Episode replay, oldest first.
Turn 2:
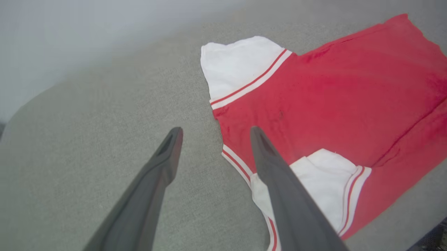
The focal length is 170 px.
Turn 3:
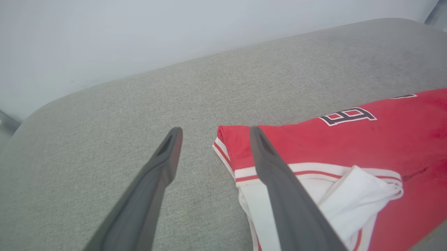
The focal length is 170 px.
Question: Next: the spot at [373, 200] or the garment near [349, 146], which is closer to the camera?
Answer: The spot at [373, 200].

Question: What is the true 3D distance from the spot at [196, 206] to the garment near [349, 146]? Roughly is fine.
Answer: 20 cm.

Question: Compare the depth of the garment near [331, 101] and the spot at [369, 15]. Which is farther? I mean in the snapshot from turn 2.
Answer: The spot at [369, 15].

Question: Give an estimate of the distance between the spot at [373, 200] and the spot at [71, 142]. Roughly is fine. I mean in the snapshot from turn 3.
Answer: 41 cm.

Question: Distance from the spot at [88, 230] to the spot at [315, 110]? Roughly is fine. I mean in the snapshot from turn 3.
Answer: 34 cm.

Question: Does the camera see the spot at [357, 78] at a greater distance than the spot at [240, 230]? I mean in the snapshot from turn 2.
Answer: Yes.

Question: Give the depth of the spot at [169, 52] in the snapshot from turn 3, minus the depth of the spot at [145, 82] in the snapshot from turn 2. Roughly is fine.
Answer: 26 cm.

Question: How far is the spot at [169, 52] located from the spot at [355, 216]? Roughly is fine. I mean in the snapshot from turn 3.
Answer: 62 cm.

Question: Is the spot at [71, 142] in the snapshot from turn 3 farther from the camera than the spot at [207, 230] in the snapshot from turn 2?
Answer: Yes.

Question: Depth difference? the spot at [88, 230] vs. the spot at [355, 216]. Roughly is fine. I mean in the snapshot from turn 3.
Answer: 3 cm.

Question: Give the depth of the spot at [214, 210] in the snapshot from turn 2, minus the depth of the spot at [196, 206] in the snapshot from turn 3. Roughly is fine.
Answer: 4 cm.

